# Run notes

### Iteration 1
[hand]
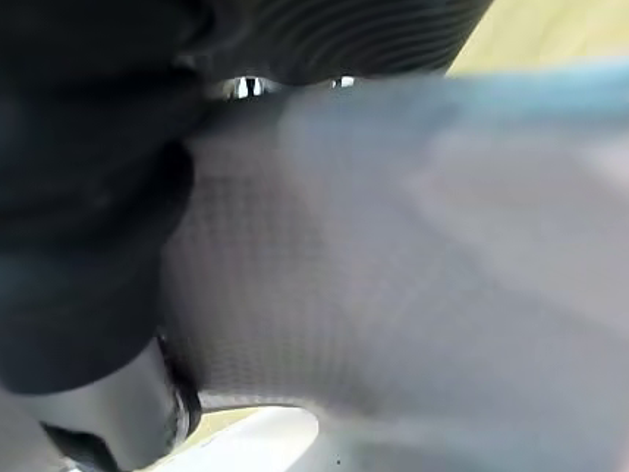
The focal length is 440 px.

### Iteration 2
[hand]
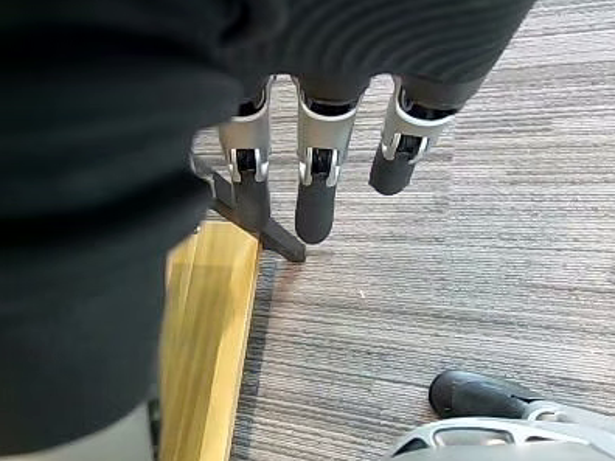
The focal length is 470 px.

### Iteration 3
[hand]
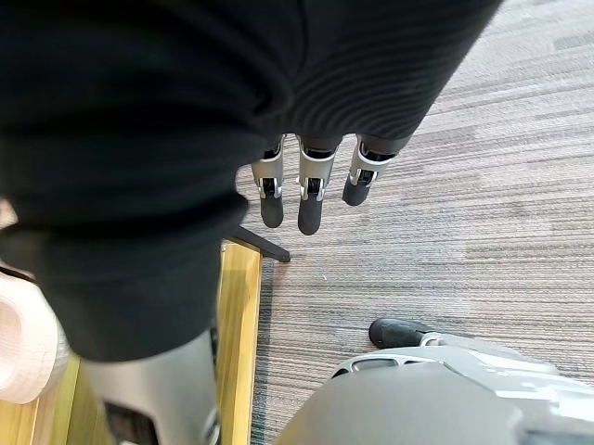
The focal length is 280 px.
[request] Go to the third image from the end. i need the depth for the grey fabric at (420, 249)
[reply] 6.9cm.
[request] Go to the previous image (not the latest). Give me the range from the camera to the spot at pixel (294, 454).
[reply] 56.8cm.
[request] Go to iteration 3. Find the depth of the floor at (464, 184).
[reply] 52.8cm.
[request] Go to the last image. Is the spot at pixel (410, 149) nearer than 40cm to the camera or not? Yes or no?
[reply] No.
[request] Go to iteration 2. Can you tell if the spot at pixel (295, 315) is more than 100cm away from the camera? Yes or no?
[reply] No.
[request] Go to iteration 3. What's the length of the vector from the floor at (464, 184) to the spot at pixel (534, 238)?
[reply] 14.3cm.
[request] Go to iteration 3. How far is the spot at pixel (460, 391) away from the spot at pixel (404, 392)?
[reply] 2.1cm.
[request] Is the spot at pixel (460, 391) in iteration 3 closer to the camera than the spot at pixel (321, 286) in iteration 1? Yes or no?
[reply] No.
